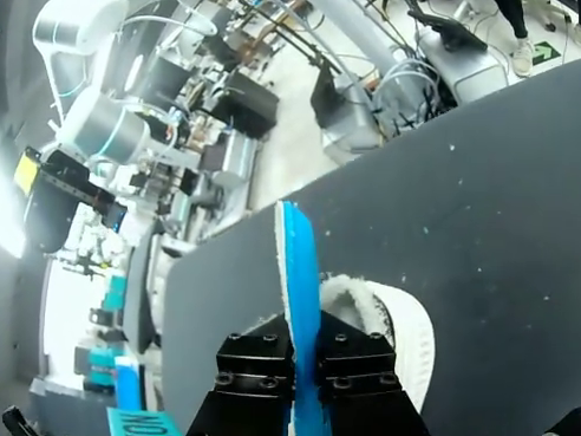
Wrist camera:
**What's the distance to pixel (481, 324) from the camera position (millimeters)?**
103 mm.

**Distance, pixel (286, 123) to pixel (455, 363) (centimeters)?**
204.9 cm.

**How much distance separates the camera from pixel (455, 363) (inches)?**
4.1 in.

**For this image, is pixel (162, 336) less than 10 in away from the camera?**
No.

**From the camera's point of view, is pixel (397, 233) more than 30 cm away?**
No.

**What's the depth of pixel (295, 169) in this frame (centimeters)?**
162.5 cm.

